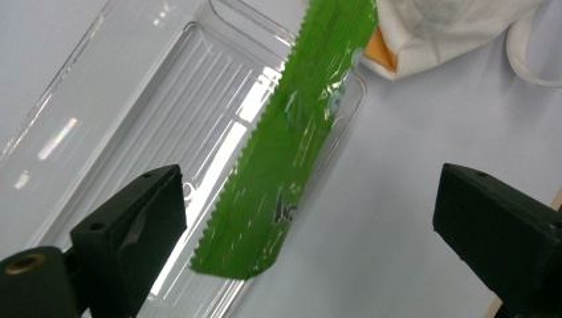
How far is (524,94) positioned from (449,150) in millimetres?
84

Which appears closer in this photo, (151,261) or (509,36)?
(151,261)

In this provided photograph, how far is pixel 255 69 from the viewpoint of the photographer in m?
0.24

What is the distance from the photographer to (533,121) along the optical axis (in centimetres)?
25.1

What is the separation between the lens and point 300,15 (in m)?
0.25

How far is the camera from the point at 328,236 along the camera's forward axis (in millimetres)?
241

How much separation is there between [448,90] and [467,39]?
50mm

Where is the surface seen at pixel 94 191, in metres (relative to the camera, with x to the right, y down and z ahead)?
(-0.153, 0.026, 0.234)

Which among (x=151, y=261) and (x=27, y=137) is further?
(x=27, y=137)

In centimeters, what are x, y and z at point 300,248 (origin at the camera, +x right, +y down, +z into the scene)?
(1.5, 7.5, 24.0)

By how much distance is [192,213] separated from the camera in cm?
23.5

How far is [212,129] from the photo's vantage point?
0.24m

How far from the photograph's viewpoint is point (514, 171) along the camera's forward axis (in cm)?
24.9

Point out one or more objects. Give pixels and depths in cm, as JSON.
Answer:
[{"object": "green packet", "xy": [285, 151], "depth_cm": 9.9}]

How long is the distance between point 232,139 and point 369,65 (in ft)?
0.42

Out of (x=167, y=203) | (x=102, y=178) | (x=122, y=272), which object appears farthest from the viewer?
(x=102, y=178)

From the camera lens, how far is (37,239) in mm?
231

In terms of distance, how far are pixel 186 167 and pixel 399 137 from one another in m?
0.18
